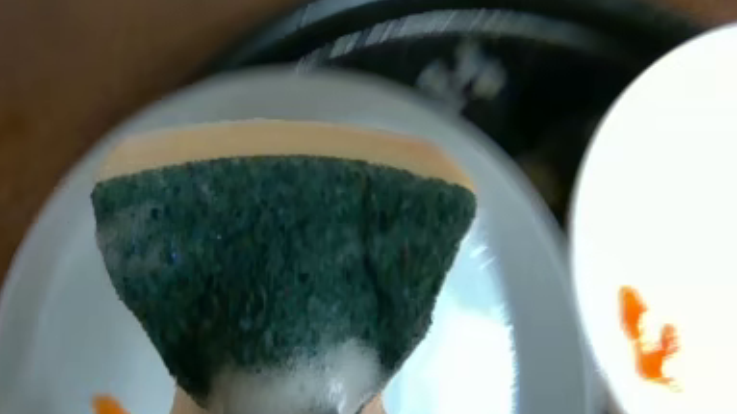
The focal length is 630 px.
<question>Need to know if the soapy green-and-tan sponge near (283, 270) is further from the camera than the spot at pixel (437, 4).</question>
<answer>No.</answer>
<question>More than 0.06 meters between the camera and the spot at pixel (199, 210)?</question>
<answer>Yes.</answer>
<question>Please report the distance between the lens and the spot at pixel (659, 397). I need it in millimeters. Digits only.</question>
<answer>244</answer>
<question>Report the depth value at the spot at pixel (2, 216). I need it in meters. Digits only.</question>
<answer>0.190</answer>
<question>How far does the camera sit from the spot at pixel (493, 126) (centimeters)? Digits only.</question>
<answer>25.4</answer>
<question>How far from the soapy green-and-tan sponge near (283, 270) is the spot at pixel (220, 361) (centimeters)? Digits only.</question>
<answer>1.6</answer>
